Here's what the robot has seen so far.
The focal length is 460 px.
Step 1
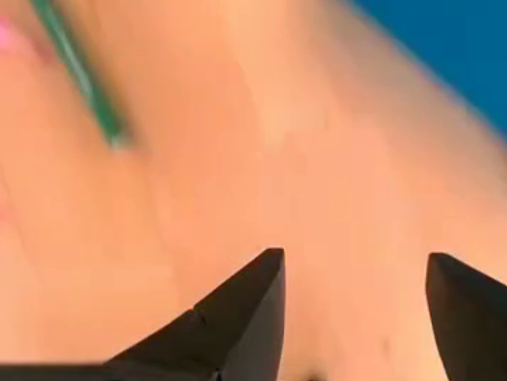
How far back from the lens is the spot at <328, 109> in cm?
The depth is 18.1 centimetres.
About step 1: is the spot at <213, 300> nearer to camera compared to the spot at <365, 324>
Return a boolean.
True
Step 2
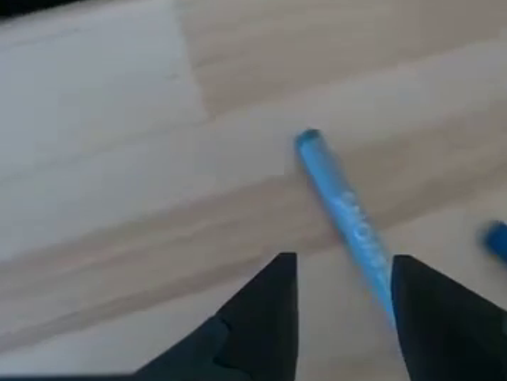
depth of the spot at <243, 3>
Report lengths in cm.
Estimated at 14.2 centimetres.
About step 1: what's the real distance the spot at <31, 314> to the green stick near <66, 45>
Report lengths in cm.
Looks like 9.2 centimetres.
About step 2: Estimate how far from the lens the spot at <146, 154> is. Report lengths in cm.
I'd say 13.1 centimetres.
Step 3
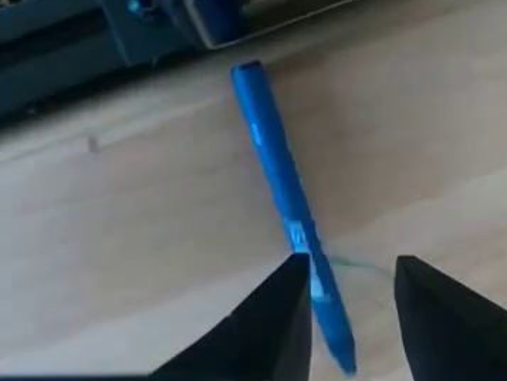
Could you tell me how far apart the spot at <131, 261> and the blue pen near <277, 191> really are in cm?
That's roughly 4.1 centimetres.
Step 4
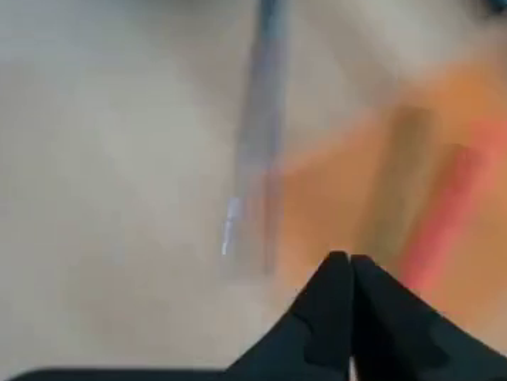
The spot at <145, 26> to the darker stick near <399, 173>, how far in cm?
Around 20.1 centimetres, point to point.
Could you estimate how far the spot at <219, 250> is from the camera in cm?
Somewhere near 29.7 centimetres.
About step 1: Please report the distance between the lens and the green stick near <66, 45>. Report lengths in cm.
Estimated at 17.2 centimetres.
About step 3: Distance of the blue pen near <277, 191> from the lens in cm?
Around 11.1 centimetres.
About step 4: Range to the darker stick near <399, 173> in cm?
Roughly 33.0 centimetres from the viewpoint.
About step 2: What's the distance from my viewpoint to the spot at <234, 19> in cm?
14.1 centimetres from the camera.
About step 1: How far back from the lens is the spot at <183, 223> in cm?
Estimated at 16.5 centimetres.
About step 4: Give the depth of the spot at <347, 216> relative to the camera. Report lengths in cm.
That's 31.7 centimetres.
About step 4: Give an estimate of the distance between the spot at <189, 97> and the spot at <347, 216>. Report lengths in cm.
Somewhere around 13.3 centimetres.
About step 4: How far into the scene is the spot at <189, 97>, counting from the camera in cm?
Roughly 31.0 centimetres from the viewpoint.
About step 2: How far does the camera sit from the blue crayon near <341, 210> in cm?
Depth: 12.4 centimetres.
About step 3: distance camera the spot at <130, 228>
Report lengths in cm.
Estimated at 11.7 centimetres.
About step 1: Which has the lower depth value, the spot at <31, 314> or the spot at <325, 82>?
Pretty sure it's the spot at <31, 314>.
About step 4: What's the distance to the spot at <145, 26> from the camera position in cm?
About 31.1 centimetres.
